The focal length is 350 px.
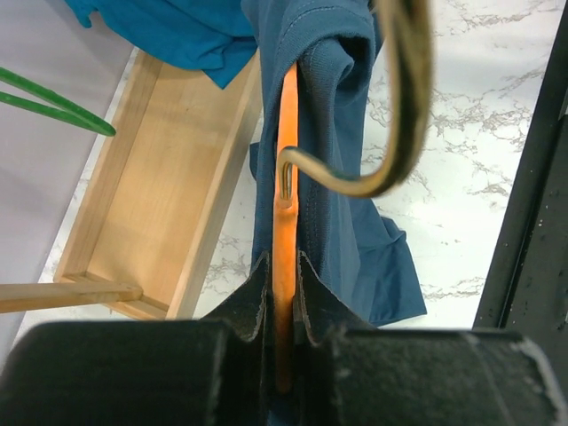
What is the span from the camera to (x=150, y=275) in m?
0.578

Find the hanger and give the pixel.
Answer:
(287, 160)

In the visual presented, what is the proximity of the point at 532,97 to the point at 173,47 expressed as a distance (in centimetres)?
56.5

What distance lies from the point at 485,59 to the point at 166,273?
0.594 meters

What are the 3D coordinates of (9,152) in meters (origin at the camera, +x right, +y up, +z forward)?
(-0.437, 0.097, 0.537)

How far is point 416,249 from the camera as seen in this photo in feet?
1.603

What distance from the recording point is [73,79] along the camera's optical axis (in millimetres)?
595

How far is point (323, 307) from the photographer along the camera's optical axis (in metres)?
0.087

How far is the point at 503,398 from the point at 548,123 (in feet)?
1.907

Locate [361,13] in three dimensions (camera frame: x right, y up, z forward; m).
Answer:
(0.035, 0.096, 0.164)

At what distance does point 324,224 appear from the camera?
0.156 m

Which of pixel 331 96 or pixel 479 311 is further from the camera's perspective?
pixel 479 311

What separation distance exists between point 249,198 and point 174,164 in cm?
15.4

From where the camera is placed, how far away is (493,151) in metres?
0.486

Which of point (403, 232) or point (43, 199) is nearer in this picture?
point (403, 232)

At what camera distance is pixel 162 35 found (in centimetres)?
57.6

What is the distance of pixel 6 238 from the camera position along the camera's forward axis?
571mm

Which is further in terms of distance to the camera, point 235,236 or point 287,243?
point 235,236
